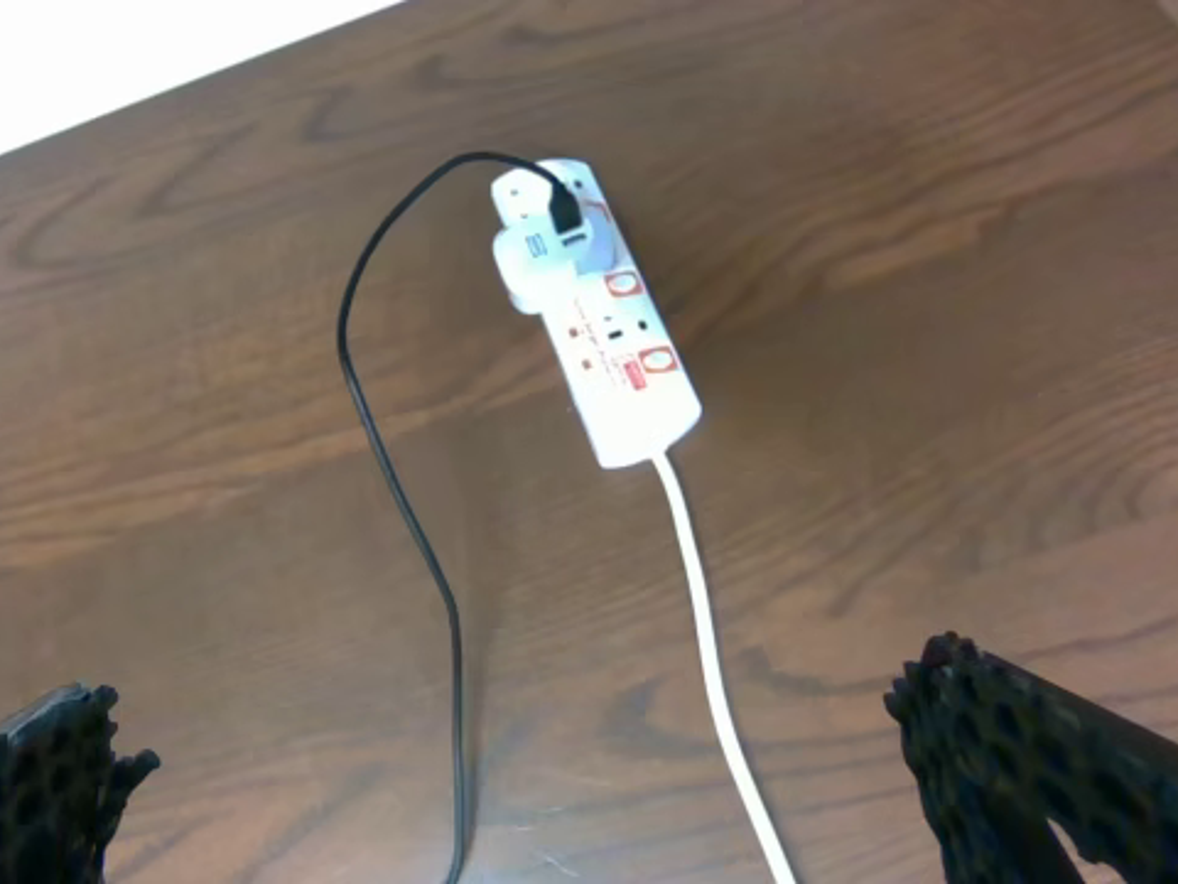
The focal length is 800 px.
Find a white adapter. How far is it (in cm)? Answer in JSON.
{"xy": [573, 278], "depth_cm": 46.7}
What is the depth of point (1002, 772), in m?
0.071
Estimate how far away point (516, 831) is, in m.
0.416
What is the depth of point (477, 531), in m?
0.474
